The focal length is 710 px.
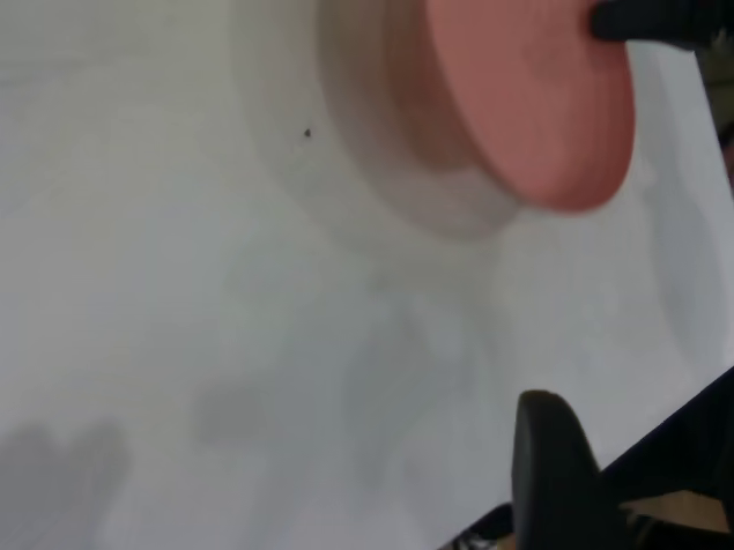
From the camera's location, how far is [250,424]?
22.5 cm

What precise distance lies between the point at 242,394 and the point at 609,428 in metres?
0.173

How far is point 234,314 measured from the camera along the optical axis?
231 mm

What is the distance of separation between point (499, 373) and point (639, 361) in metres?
0.092

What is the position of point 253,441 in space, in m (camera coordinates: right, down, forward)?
(-0.036, 0.053, 0.225)

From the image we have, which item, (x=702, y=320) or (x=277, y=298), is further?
(x=702, y=320)

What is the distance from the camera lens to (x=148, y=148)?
9.04 inches

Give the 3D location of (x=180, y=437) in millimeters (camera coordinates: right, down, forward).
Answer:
(-57, 50, 217)

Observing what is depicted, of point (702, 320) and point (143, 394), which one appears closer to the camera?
point (143, 394)

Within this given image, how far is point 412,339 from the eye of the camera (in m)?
0.260

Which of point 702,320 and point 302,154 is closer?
point 302,154

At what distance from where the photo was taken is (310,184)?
0.834 feet

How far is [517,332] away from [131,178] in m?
0.158

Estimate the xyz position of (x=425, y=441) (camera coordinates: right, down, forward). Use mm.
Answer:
(21, 61, 256)

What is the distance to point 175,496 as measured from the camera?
213 millimetres

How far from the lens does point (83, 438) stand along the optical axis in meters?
0.205

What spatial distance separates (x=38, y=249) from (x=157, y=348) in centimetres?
4.4

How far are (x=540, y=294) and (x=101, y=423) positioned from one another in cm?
17.9

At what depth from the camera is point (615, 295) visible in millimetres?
332

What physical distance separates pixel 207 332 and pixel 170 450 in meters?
0.037

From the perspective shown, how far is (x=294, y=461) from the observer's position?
230mm
